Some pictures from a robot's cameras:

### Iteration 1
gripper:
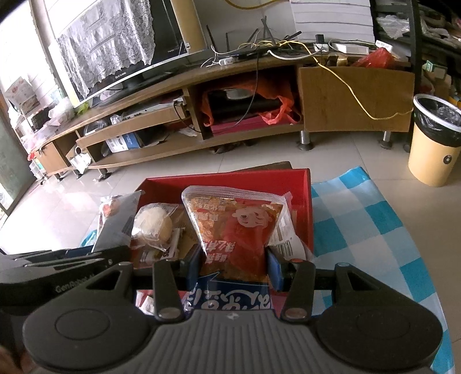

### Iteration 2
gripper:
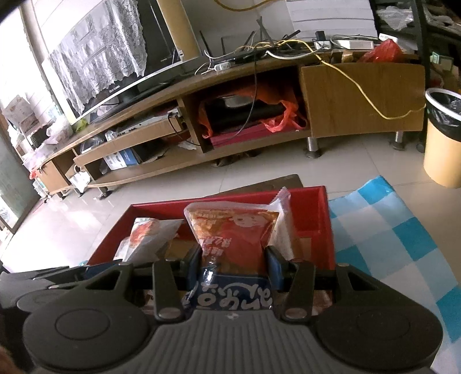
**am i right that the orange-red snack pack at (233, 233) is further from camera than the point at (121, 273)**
yes

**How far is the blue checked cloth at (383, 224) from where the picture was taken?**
Roughly 22.0 cm from the viewpoint.

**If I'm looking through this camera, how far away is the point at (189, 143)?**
It's roughly 90.9 cm from the lens.

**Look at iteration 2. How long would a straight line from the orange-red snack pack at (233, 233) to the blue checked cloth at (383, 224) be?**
Close to 20.6 cm.

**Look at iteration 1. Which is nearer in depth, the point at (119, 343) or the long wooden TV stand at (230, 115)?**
The point at (119, 343) is nearer.

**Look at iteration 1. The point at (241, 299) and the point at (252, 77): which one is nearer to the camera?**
Should be the point at (241, 299).

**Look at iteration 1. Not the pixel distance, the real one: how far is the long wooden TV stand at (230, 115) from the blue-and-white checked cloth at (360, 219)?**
They're about 64.9 cm apart.

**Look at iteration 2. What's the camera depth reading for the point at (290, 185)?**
Close to 35.4 cm.

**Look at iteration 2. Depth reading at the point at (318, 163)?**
Approximately 74.8 cm.

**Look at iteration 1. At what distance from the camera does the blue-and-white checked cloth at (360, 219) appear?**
About 27.2 cm from the camera.

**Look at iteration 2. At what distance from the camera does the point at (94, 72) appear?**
Roughly 75.0 cm.

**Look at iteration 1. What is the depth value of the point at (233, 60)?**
Roughly 66.6 cm.

